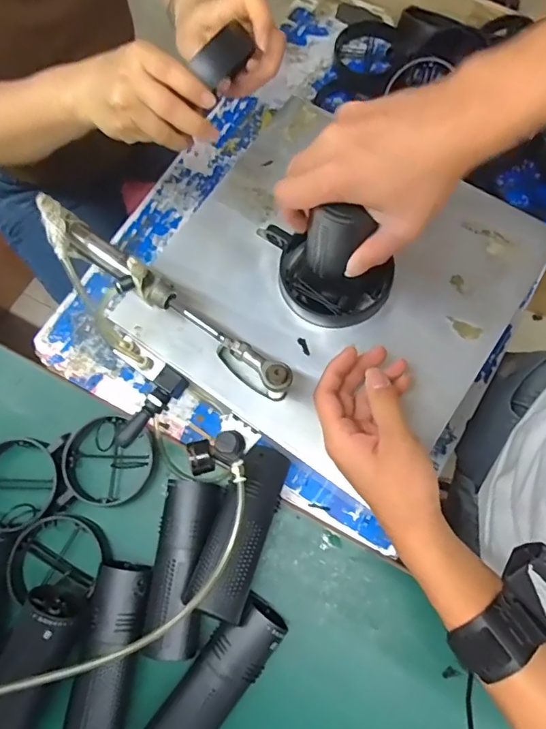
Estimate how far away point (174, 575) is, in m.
0.46
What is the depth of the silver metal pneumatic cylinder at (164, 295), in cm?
37.3
